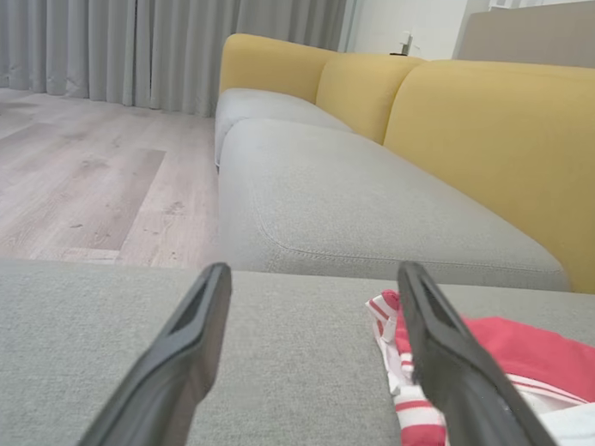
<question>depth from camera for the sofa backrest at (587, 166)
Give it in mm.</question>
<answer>740</answer>
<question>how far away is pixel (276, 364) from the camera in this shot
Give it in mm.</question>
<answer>275</answer>
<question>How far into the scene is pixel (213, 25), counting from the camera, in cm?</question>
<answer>331.4</answer>
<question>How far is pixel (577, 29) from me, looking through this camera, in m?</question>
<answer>1.178</answer>
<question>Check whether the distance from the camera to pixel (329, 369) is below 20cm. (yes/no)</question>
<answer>no</answer>
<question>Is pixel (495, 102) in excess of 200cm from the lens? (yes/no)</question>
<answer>no</answer>
